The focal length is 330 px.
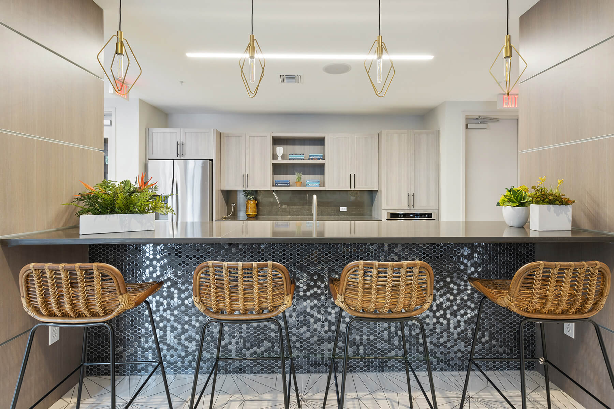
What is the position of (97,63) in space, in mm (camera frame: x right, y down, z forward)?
(-1418, -950, 2234)

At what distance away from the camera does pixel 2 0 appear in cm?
151

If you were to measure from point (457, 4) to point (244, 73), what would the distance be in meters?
1.99

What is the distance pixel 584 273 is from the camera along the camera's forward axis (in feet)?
4.61

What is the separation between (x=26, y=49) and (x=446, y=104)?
419cm

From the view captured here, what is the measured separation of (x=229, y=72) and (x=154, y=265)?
2.14 m

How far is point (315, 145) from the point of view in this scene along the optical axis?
16.5 feet

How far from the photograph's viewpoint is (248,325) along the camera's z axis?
205cm

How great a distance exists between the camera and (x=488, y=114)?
14.3ft

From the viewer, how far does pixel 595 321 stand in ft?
5.90

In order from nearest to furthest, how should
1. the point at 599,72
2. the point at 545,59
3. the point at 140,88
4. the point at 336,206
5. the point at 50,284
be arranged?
the point at 50,284, the point at 599,72, the point at 545,59, the point at 140,88, the point at 336,206

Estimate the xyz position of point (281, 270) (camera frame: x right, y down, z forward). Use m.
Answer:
(-0.11, 0.29, 1.45)

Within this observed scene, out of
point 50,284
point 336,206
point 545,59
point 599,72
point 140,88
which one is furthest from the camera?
point 336,206

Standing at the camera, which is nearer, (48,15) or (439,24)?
(48,15)

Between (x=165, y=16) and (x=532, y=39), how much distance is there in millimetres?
2533

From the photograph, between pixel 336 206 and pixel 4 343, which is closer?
pixel 4 343

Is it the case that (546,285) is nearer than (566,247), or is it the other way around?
(546,285)

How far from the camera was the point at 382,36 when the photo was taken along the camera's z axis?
262 centimetres

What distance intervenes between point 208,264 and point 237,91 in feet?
9.84

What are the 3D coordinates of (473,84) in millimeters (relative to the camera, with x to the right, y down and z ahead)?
(1837, -1332, 3656)

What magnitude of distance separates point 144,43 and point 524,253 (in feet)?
10.7

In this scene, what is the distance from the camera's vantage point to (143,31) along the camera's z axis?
8.42 feet

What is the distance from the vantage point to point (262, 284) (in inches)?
56.8
